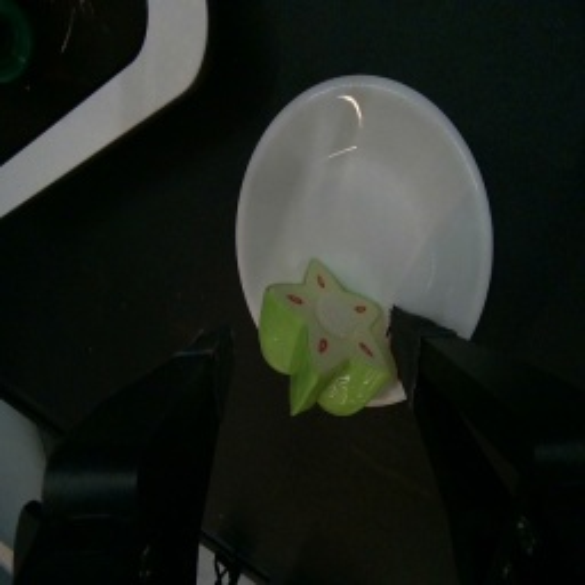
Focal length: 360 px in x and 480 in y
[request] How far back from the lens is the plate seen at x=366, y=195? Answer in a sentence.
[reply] From the lens, the plate seen at x=366, y=195 is about 0.145 m away.
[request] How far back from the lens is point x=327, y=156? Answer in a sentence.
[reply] From the lens, point x=327, y=156 is about 0.143 m away.
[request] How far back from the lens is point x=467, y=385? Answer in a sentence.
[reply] From the lens, point x=467, y=385 is about 0.092 m away.
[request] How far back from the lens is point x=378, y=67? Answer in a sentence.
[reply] From the lens, point x=378, y=67 is about 0.134 m away.
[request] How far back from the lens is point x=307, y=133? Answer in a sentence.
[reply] From the lens, point x=307, y=133 is about 0.139 m away.
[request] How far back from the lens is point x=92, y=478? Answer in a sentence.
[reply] From the lens, point x=92, y=478 is about 0.070 m away.
